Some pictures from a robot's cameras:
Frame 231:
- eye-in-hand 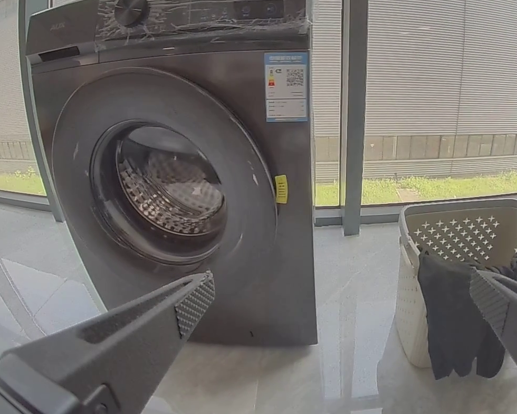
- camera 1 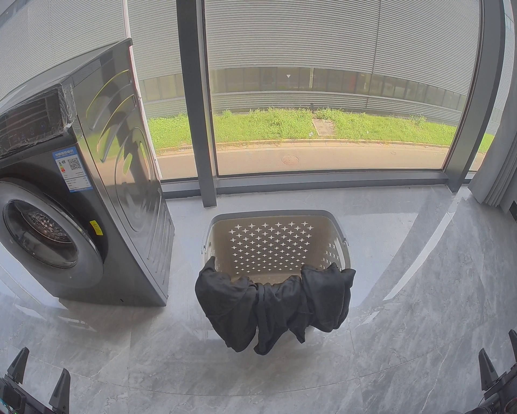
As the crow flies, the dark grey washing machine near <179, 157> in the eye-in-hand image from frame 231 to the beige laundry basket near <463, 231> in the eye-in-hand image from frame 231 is 71.3cm.
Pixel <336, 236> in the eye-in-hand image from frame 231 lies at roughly 113.6cm from the camera.
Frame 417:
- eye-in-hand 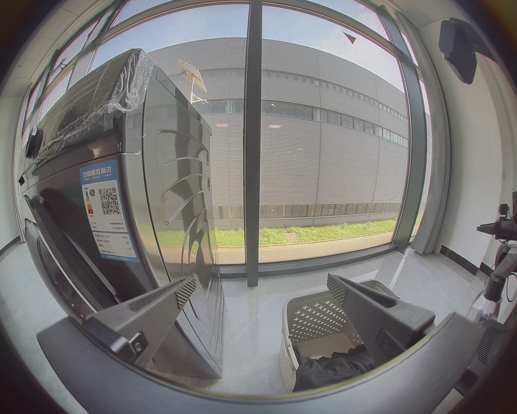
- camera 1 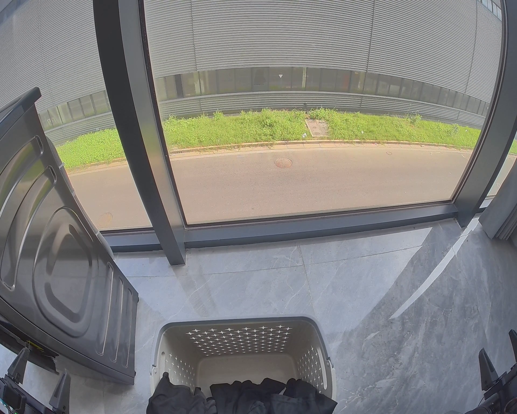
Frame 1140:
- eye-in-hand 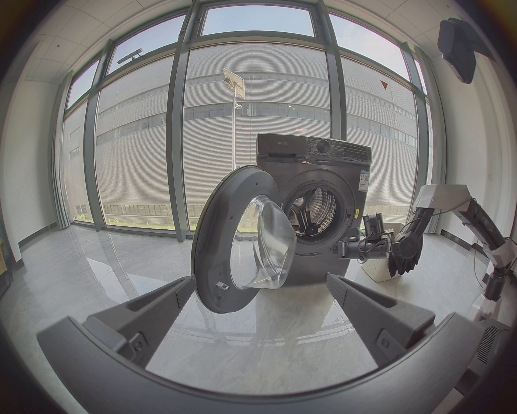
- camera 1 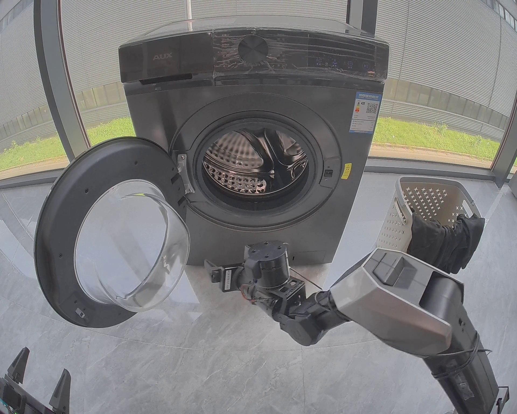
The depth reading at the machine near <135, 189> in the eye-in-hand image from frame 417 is 11.1cm.
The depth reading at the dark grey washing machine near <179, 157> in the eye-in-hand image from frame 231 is 51.9cm.
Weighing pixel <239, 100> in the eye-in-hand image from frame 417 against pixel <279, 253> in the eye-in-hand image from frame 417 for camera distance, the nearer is pixel <239, 100> in the eye-in-hand image from frame 417.
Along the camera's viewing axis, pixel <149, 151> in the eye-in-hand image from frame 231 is 53.3cm out.
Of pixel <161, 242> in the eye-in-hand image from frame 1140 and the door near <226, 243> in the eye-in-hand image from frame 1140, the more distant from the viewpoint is pixel <161, 242> in the eye-in-hand image from frame 1140.
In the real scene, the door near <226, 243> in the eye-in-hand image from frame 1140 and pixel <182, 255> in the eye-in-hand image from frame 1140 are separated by 103.6cm, point to point.
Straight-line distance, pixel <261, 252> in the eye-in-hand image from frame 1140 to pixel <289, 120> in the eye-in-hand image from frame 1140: 121.1cm.
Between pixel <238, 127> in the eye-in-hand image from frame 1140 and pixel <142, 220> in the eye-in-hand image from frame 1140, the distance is 150.1cm.
